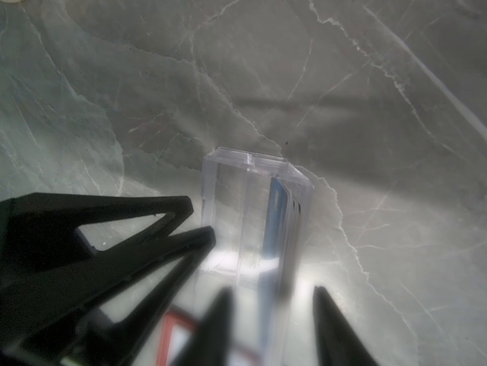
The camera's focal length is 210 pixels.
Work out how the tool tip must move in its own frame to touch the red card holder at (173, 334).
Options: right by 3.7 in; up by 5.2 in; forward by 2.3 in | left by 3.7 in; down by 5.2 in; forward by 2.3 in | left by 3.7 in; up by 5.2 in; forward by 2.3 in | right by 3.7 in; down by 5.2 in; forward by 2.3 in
left by 3.7 in; down by 5.2 in; forward by 2.3 in
